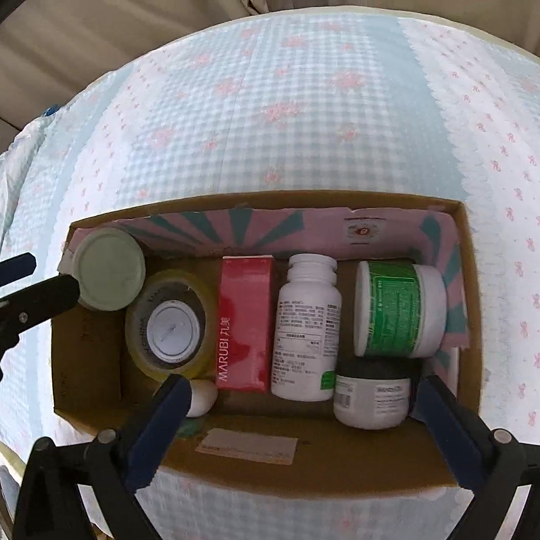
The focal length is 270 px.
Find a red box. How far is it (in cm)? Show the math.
Location: (246, 305)
Edge pixels: (242, 390), (248, 256)
Apparent span = √((248 − 242)² + (390 − 256)²) = 134 px
True span ≈ 9.4 cm
Depth = focal length × true span / apparent span = 270 × 9.4 / 134 = 18.9 cm
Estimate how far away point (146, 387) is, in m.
0.215
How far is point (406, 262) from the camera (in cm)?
19.3
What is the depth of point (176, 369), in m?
0.189
